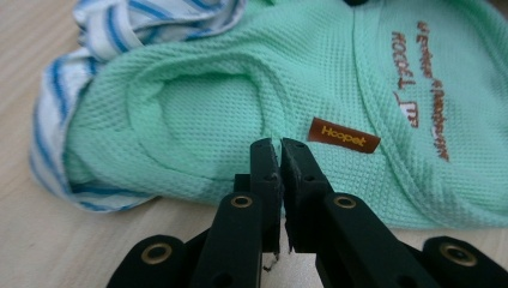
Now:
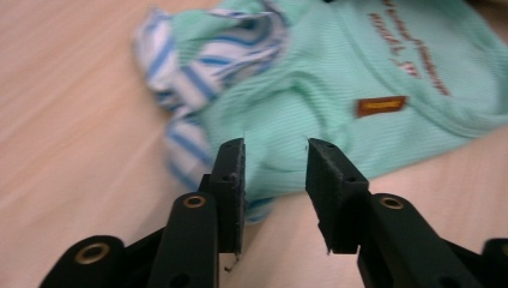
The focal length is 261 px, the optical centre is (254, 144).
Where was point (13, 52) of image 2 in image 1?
out of view
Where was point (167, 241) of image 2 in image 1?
on the gripper
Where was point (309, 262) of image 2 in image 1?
out of view
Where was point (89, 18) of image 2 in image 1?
[32, 15]
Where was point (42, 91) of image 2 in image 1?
out of view
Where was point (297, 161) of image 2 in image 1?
hidden
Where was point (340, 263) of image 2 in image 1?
out of view
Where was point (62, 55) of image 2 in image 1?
out of view
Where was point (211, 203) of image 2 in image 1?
on the gripper
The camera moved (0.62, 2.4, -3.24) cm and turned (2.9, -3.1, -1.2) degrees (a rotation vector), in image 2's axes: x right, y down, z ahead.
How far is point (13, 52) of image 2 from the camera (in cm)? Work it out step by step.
In image 1: out of view, so can't triangulate
Estimated depth ≈ 16.1 cm
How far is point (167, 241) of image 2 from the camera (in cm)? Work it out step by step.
In image 1: it moves with the camera, so can't triangulate
Estimated depth ≈ 5.6 cm
